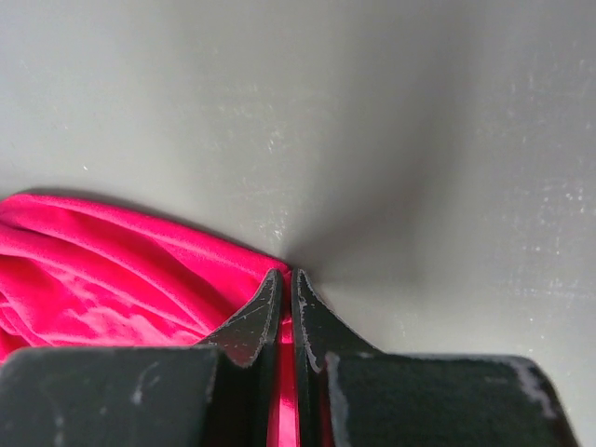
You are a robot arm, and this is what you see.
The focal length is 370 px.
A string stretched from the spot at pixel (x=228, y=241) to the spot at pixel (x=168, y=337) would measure 76 mm.
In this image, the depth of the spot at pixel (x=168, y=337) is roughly 193 mm.
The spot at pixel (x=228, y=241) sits 156 mm from the camera.
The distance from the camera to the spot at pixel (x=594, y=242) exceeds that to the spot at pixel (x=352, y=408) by 69 mm.
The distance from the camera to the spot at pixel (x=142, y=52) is 122 mm.
